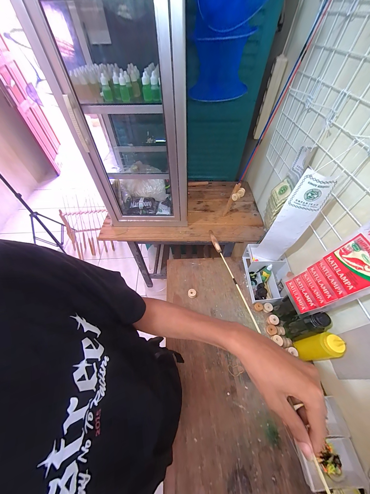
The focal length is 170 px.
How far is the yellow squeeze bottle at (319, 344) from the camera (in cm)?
50.4
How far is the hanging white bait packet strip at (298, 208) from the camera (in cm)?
57.1
